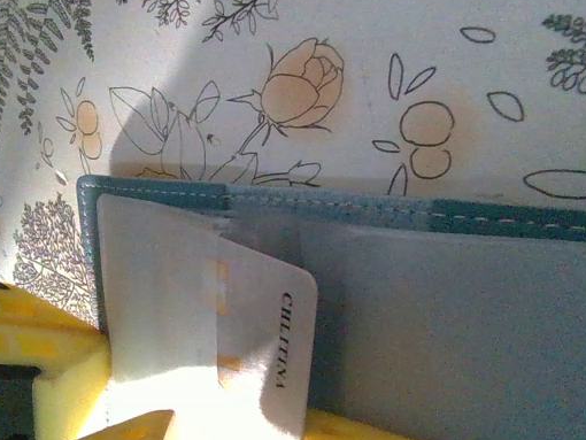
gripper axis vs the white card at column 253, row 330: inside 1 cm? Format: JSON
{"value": false}
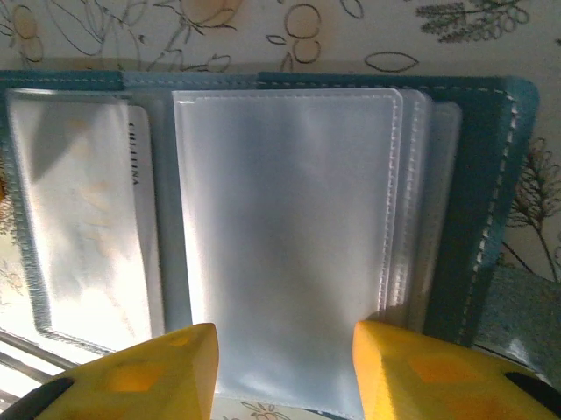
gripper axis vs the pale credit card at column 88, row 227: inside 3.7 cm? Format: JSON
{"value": false}
